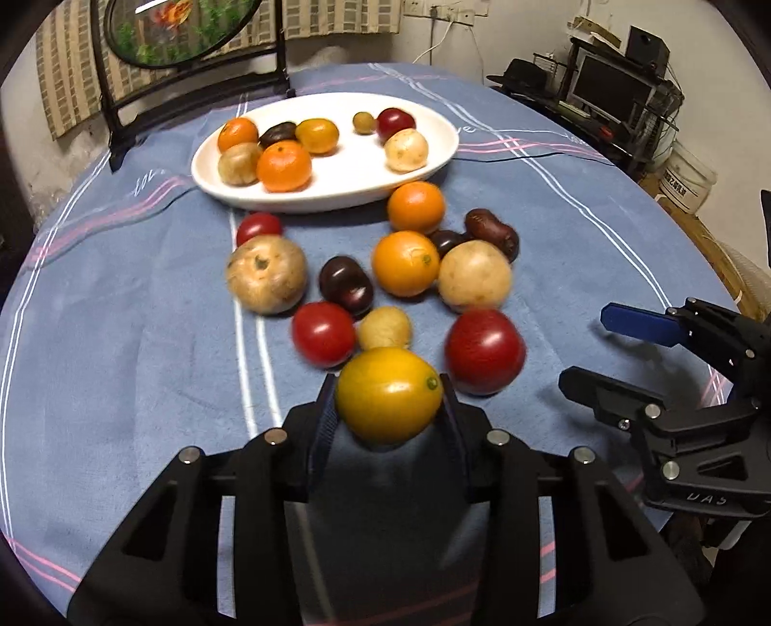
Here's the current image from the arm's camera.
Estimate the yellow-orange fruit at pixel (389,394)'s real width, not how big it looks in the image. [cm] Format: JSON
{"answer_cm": 3.7}
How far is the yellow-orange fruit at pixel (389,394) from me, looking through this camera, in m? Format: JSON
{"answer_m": 0.094}
